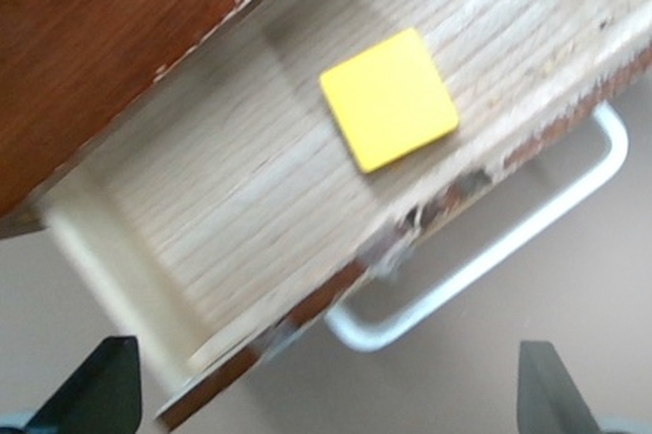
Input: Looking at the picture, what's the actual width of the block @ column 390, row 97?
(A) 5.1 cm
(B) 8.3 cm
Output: A
